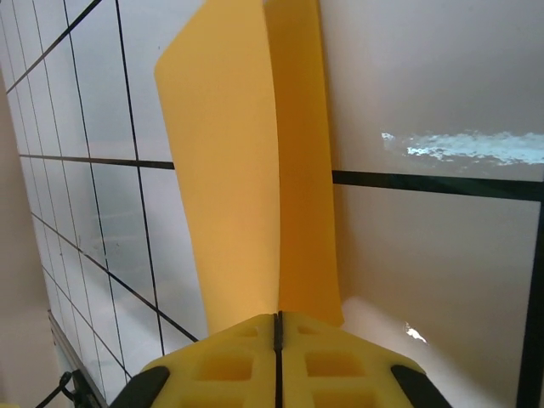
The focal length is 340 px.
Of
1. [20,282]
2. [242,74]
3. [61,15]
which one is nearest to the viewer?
[242,74]

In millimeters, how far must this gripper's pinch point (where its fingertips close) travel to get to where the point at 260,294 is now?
39

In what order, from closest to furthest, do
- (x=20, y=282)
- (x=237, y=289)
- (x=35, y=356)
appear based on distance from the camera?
(x=237, y=289), (x=20, y=282), (x=35, y=356)

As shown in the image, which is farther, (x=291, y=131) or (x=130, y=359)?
(x=130, y=359)

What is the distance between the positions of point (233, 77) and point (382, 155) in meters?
0.06

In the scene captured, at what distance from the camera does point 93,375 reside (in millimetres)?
443

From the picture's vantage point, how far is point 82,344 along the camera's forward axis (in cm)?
45.8

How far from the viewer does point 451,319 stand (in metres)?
0.08

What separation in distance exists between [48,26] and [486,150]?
1.200 ft

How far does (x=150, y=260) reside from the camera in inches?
8.66

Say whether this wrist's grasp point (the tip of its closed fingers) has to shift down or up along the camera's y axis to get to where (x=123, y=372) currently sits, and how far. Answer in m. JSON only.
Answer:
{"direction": "down", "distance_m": 0.127}

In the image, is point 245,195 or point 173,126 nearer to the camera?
point 245,195

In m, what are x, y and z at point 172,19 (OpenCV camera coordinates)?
(-0.044, -0.084, 0.149)

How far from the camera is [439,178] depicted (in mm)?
79

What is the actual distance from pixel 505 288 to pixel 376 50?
0.209 ft

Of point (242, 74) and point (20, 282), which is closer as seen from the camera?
point (242, 74)

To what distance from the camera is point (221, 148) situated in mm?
130

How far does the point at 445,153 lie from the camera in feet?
0.25

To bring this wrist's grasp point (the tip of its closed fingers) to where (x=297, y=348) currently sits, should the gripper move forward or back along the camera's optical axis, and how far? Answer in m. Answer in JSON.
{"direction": "back", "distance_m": 0.023}

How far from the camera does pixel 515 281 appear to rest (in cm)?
7.2

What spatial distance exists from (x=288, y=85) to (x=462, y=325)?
0.257 feet

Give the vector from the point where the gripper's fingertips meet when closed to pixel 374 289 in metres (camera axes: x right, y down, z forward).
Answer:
(0.028, -0.010, 0.005)

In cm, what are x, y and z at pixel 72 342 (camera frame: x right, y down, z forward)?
(-31.0, 21.0, 51.7)

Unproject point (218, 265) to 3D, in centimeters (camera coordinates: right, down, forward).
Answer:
(-2.4, 2.6, 15.3)

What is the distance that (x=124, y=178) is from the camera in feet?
0.75

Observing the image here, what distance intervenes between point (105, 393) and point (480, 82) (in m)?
0.49

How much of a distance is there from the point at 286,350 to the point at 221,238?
0.271 ft
